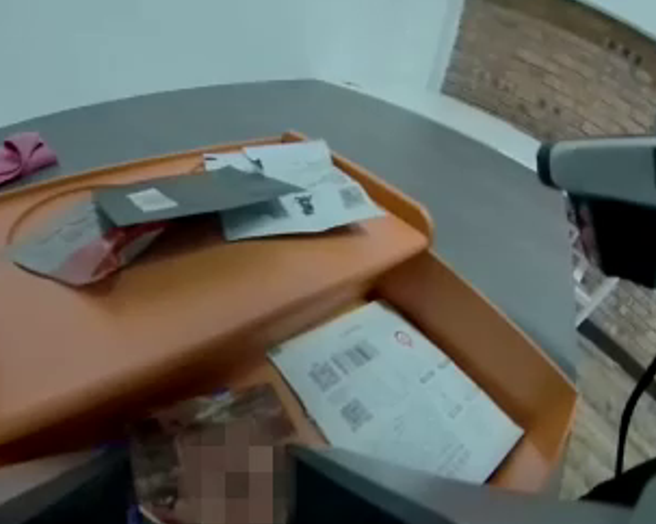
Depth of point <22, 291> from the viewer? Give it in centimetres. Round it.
9

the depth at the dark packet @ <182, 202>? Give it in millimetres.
136

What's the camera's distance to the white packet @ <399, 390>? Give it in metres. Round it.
0.18

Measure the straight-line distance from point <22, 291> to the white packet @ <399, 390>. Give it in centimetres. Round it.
19

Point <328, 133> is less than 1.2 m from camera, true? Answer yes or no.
Yes

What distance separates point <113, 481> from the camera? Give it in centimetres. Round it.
6

